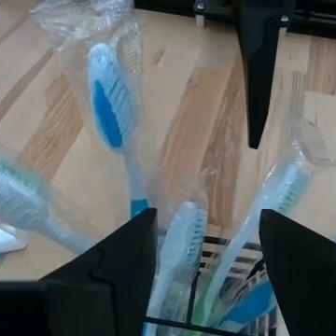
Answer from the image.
Is the gripper lined up with the wrapped brush tops at 185,237 to within 0.047 m? (Y/N) Answer: Y.
find the forward offset of the wrapped brush tops at 185,237 from the fingertips along the approach axis
Measure in meters. Answer: About 0.017 m.
